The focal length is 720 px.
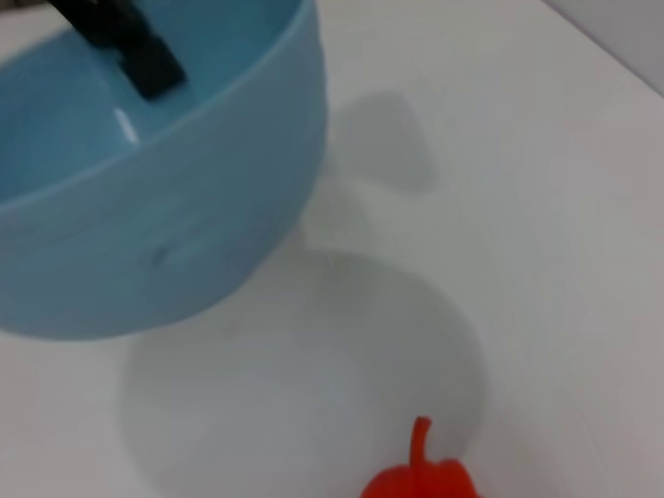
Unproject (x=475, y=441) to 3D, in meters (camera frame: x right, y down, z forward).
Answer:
(0.056, 0.075, 0.282)

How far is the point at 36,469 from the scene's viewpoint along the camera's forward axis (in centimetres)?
27.6

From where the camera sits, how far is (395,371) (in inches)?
11.99

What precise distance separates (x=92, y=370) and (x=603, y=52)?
37.7cm

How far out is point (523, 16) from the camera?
20.41 inches

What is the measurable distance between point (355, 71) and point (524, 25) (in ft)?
0.429

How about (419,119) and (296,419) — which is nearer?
(296,419)

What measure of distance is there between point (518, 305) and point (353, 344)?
0.078 meters

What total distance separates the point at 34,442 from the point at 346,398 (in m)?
0.123

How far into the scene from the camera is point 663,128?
0.423m

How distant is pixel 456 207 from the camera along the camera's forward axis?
0.377 meters

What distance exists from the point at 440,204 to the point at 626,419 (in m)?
0.141

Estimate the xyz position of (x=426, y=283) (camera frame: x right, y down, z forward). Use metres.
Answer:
(0.044, 0.016, 0.340)

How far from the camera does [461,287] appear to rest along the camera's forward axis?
338mm

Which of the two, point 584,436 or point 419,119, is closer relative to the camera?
point 584,436

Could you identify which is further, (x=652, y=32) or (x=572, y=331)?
(x=652, y=32)

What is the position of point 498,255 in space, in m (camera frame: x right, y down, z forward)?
(0.081, 0.003, 0.352)

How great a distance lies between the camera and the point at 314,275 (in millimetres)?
344

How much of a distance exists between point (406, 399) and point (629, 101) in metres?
0.258

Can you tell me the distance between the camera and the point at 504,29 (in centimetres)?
50.5

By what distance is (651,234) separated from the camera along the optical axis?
1.185 ft
